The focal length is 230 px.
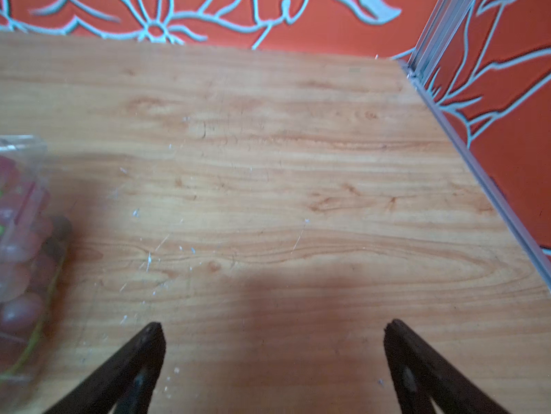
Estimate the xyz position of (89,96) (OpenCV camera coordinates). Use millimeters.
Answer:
(-218, -120, 267)

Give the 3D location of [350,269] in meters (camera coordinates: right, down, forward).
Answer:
(0.058, 0.045, 0.179)

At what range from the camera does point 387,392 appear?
0.14 meters

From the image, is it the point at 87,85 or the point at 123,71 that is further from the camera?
the point at 123,71

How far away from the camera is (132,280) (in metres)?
0.16

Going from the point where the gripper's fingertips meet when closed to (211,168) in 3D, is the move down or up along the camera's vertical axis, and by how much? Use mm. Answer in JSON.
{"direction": "up", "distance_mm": 84}

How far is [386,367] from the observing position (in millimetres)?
146

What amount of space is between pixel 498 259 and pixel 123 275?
0.30 m

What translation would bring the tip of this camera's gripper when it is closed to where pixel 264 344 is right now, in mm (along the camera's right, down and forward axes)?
(-7, 32, 51)

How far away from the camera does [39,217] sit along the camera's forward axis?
0.13m

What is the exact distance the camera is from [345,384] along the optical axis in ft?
0.46

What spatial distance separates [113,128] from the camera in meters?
0.24

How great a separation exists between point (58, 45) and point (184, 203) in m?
0.34

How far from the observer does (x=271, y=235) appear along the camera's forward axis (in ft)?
0.62

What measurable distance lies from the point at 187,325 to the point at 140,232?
77mm

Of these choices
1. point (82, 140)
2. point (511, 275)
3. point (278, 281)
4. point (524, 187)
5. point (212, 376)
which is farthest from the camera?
point (524, 187)

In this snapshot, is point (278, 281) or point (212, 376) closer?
point (212, 376)

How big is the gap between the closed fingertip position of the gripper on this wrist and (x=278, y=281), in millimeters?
73

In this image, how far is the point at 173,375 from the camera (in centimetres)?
13.5

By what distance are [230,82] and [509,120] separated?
35.2 cm

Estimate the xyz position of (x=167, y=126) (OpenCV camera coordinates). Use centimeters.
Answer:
(-11.7, -8.2, 25.0)

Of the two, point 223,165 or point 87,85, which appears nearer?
point 223,165

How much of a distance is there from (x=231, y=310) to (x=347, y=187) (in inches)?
5.73

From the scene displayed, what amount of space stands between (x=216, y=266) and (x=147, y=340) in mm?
85

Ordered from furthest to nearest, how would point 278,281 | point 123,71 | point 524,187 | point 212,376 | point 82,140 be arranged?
point 123,71 → point 524,187 → point 82,140 → point 278,281 → point 212,376

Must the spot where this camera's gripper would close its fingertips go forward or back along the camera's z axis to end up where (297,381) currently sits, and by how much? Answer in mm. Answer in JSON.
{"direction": "forward", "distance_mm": 42}

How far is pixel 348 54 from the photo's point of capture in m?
0.43
